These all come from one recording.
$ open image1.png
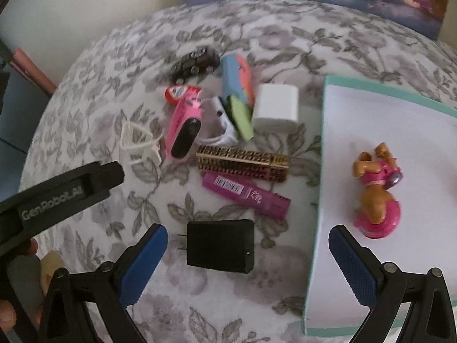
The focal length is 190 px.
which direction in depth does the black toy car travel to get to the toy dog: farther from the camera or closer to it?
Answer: Closer.
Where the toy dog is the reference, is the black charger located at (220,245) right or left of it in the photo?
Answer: Left.
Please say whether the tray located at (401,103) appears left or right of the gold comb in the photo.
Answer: Right.
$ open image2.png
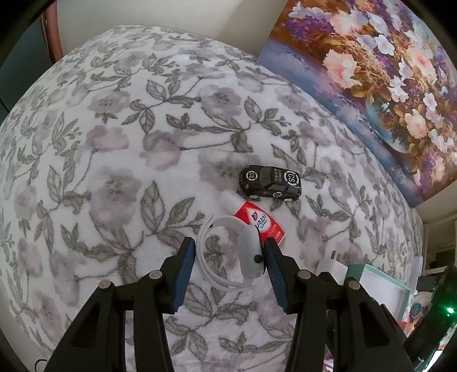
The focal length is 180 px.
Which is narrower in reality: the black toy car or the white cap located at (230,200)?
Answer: The white cap.
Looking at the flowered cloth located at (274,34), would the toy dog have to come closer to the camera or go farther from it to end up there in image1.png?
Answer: Farther.
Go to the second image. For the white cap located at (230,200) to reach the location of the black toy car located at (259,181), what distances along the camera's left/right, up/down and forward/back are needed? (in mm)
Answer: 30 millimetres right, 20 millimetres up, 7 millimetres forward.
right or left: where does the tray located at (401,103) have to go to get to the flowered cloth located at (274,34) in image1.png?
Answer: Left.
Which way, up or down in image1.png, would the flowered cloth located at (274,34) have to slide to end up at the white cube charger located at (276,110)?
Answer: Down.
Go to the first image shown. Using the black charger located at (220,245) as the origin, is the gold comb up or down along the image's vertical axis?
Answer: Up.
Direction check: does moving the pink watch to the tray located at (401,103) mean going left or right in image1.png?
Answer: Right.
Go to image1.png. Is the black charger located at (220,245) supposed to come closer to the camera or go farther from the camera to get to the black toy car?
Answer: Farther.
